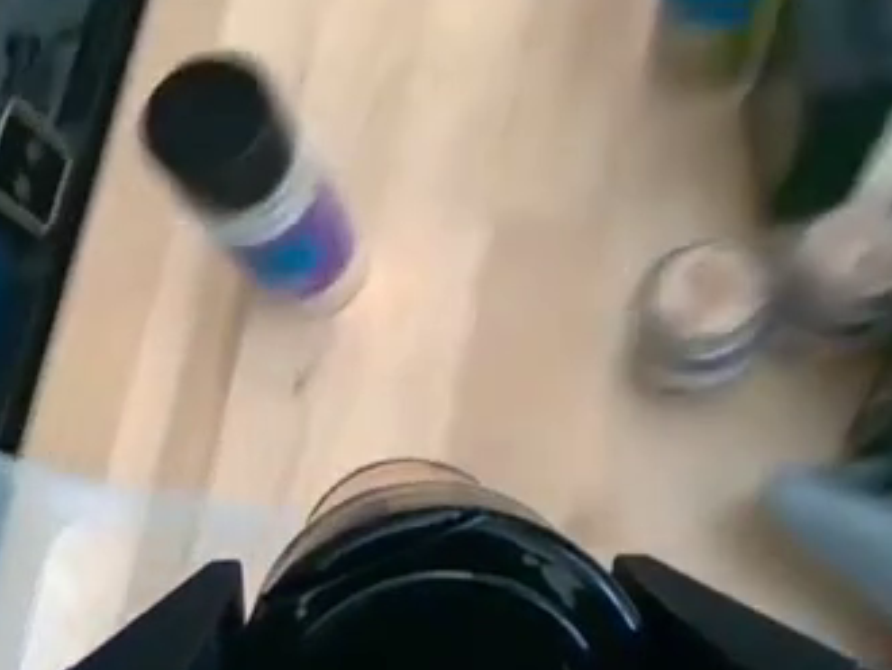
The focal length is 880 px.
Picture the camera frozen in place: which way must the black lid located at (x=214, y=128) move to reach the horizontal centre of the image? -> right
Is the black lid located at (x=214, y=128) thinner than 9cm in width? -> yep
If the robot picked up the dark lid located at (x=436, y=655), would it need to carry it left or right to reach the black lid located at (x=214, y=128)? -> left
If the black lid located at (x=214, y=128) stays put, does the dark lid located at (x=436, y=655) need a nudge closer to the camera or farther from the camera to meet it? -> farther
